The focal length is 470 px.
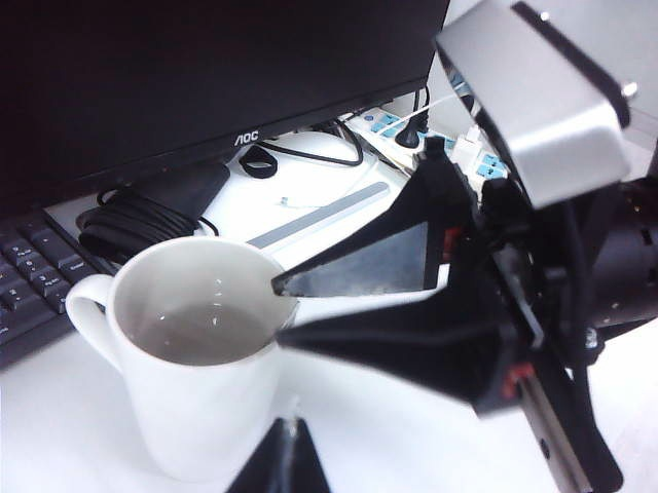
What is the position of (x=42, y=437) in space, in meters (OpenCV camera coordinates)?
(-0.168, 0.108, 0.266)

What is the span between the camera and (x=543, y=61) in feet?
0.381

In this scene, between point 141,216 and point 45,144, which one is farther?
point 141,216

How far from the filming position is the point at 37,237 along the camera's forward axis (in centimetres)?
33.7

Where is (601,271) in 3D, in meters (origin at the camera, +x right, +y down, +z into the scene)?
(0.092, 0.008, 0.164)

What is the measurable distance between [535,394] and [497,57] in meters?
0.106

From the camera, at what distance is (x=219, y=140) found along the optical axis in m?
0.358

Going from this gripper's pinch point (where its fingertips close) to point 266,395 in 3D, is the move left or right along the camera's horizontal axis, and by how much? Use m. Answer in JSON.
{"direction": "left", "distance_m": 0.025}

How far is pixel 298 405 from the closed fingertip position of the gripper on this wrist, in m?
0.230

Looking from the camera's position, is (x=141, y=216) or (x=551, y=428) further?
(x=141, y=216)

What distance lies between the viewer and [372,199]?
51.0 centimetres

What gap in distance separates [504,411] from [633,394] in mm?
283

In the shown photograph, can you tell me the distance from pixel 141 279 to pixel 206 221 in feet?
0.691

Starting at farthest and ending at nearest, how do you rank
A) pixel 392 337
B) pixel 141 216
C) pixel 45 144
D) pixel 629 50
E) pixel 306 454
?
pixel 629 50
pixel 141 216
pixel 45 144
pixel 392 337
pixel 306 454

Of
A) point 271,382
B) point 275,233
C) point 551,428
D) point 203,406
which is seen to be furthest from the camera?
point 275,233

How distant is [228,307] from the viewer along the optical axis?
0.251 meters

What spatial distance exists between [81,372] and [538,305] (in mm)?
277

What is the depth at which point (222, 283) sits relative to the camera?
0.244 m

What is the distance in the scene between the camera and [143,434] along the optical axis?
0.802ft

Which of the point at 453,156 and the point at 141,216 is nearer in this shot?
the point at 141,216

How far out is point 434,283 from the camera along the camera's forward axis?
0.704 feet

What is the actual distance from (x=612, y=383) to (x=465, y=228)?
28.5 centimetres

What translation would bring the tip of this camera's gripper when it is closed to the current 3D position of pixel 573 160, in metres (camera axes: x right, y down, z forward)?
(0.070, -0.060, 0.025)

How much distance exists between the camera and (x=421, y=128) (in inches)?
27.17

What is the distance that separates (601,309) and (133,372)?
7.20 inches

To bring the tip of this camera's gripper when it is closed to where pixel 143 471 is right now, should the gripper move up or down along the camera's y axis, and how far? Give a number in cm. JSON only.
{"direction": "down", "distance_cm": 8.8}

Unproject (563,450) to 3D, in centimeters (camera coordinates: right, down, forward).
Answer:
(6.9, 6.2, 14.4)
